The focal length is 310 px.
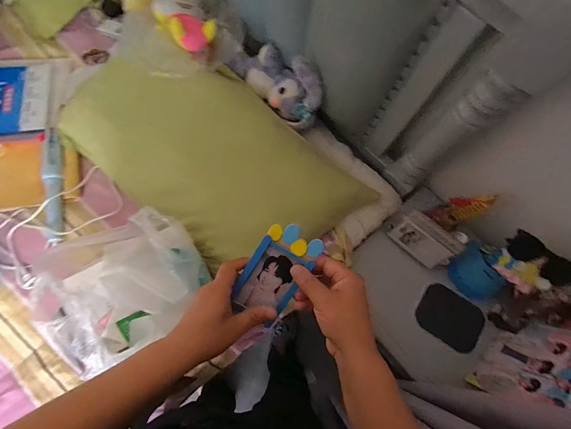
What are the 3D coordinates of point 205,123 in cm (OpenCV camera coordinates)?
(-18.7, -21.3, 70.7)

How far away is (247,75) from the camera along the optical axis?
76.9cm

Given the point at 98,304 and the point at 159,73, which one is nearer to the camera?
the point at 98,304

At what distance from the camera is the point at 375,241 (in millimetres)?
791

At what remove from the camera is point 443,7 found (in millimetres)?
453

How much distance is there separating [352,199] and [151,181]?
1.557 ft

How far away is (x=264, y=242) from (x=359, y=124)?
52.6cm

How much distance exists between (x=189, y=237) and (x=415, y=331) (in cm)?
58.2

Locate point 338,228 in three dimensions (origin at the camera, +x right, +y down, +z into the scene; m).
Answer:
(0.128, 0.033, 0.738)

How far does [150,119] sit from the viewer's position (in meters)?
0.689

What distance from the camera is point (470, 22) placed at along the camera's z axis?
0.448 m

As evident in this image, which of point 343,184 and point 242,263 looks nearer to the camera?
point 242,263

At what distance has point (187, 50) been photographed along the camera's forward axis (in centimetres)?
69.9

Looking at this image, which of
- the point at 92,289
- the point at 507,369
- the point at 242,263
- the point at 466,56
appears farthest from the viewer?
the point at 507,369

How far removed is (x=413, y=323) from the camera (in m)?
0.761

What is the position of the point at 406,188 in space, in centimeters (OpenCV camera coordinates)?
(30.6, -6.7, 77.5)

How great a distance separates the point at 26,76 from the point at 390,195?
96.5 cm

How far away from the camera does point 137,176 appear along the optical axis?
699mm

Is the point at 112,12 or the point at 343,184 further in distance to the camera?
the point at 112,12

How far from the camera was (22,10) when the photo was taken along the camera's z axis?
805mm

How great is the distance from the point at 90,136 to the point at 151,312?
441 millimetres

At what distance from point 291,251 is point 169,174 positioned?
46.1cm

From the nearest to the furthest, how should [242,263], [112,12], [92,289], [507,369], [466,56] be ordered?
[242,263] → [466,56] → [92,289] → [507,369] → [112,12]
